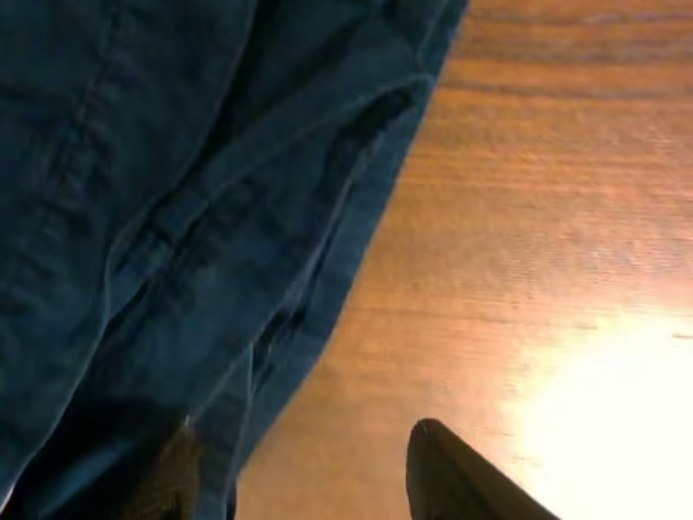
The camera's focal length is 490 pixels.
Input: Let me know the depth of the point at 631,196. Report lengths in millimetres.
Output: 159 mm
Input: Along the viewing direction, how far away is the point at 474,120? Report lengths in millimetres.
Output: 159 mm
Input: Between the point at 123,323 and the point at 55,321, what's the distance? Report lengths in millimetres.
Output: 29 mm
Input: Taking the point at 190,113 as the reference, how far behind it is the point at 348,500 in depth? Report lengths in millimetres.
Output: 34 mm
